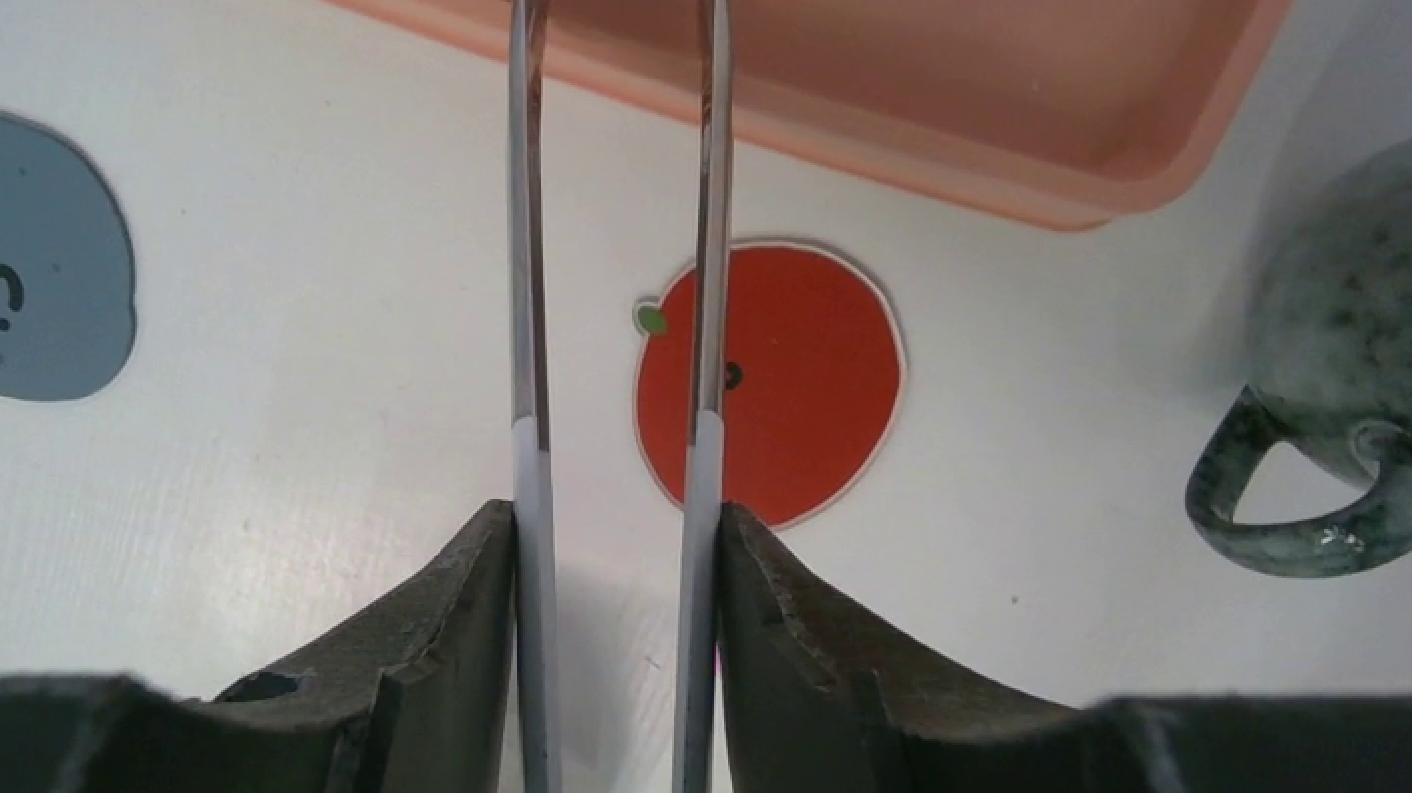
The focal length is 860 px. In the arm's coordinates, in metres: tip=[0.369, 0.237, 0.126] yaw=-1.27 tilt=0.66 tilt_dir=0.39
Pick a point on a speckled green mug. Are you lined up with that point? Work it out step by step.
Speckled green mug: at (1357, 303)
Going straight down, the gripper lands at: (648, 387)
Gap right in the picture ≈ 0.161 m
Gap up in the picture ≈ 0.034 m
Picture right, in the arm's axes = (cos(yaw), sin(yaw)) = (cos(-1.27), sin(-1.27)) = (0.296, -0.955)
Picture up, in the arm's axes = (-sin(yaw), cos(yaw)) = (0.955, 0.296)
Move = gap right × picture right + gap up × picture up = 0.161 × (0.296, -0.955) + 0.034 × (0.955, 0.296) = (0.080, -0.144) m
Target = tip + move = (0.369, 0.237) + (0.080, -0.144) = (0.449, 0.093) m
Length of the move = √(0.080² + (-0.144)²) = 0.165 m
Lined up (within 0.02 m)? 0.165 ≥ 0.02, so no
